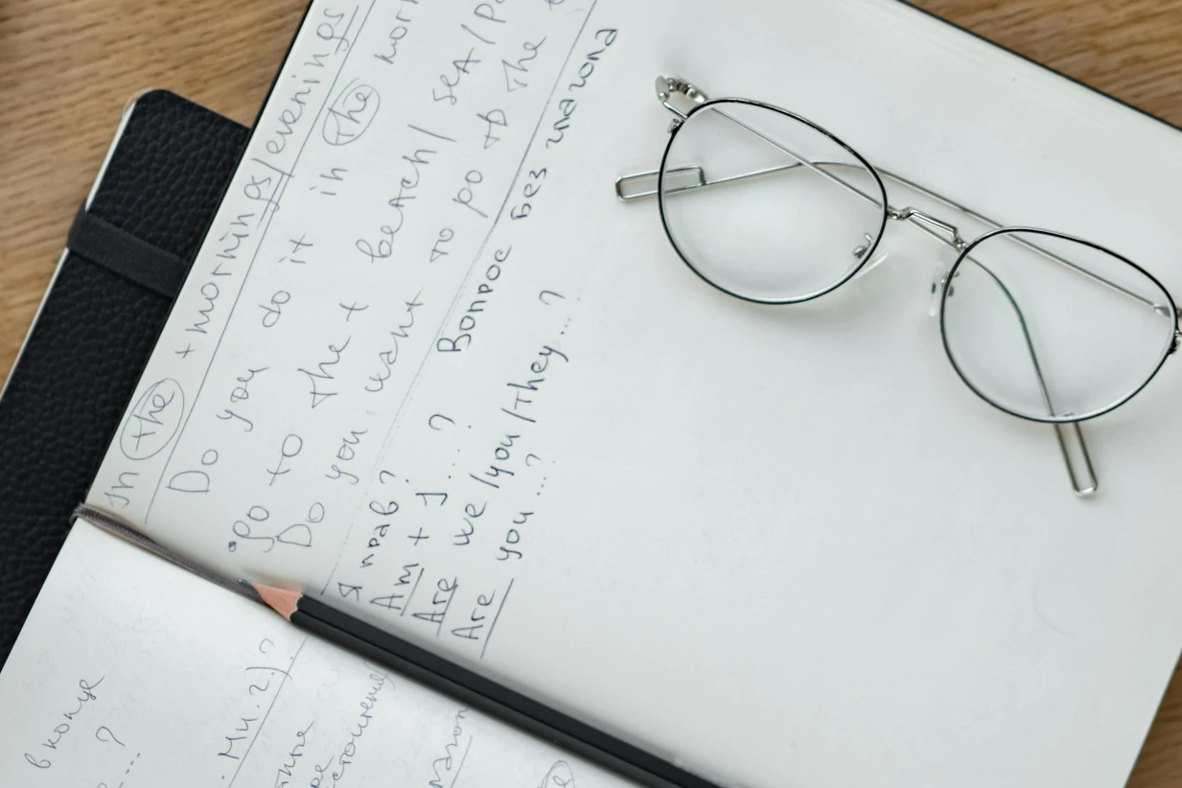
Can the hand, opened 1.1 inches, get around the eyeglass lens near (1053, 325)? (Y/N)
N
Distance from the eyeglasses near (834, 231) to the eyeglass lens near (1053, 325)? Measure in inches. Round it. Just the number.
2
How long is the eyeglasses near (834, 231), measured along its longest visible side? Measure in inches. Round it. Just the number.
5
